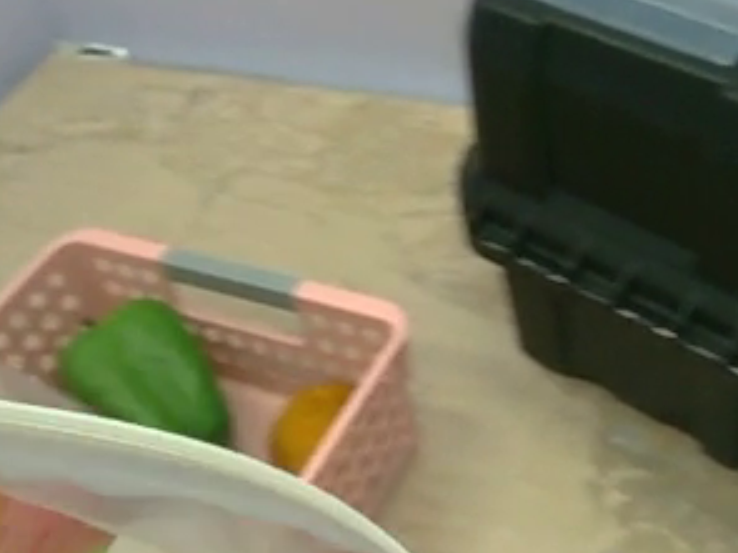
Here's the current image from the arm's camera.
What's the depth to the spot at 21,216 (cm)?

I'd say 76 centimeters.

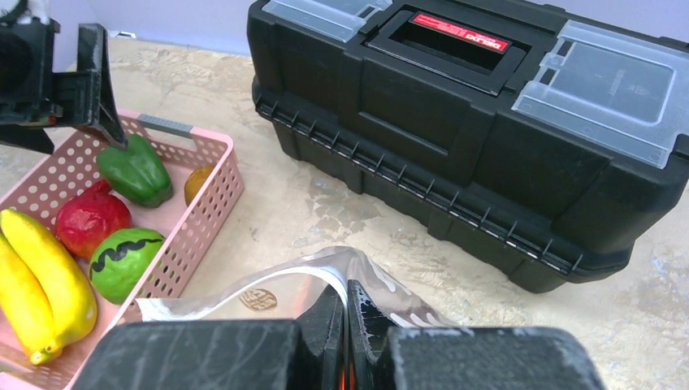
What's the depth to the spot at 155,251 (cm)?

I'd say 36 centimeters.

